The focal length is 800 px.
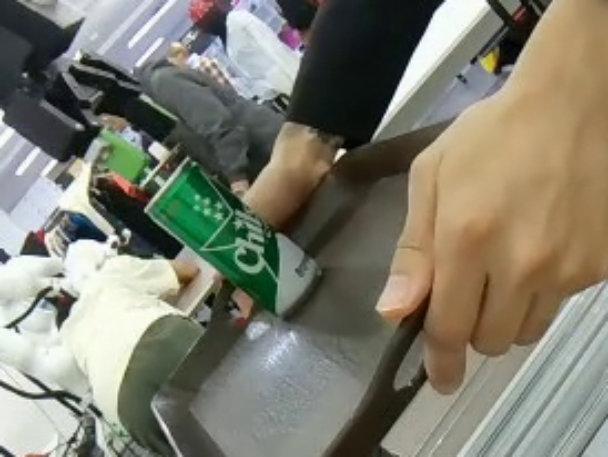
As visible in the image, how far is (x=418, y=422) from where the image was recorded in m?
0.807

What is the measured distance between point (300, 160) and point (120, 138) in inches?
8.90

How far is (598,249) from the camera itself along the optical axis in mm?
347

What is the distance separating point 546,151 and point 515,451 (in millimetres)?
365

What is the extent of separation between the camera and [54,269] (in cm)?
290.9

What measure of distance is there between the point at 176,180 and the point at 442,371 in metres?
0.269

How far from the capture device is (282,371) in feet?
1.939

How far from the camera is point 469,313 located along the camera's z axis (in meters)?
0.357

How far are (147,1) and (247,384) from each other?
4310 millimetres

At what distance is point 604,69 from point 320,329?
0.310 m

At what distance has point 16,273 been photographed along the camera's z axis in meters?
2.816

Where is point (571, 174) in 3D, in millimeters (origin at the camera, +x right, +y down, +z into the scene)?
(117, -26, 343)

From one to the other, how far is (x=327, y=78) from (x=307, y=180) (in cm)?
9.7

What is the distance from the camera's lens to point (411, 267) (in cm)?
37.5

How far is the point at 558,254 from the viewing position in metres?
0.341

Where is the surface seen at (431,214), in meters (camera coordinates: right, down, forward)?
(0.058, -0.007, 0.368)

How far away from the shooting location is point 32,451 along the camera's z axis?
343.9cm

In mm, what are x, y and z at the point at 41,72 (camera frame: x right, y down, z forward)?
(-188, -114, 550)
